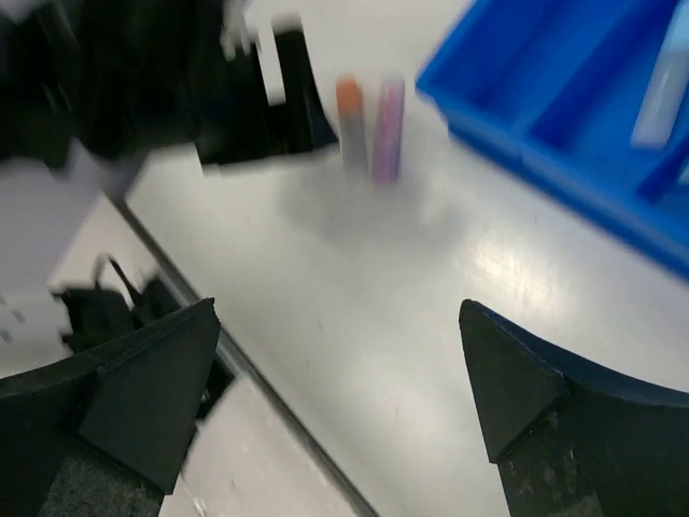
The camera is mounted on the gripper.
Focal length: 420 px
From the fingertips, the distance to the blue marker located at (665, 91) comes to 30.9 cm.
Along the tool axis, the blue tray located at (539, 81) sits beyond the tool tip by 26.8 cm.
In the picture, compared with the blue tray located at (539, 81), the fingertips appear lower.
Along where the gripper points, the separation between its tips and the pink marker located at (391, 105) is 30.2 cm.
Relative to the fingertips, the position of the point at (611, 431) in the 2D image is lower.
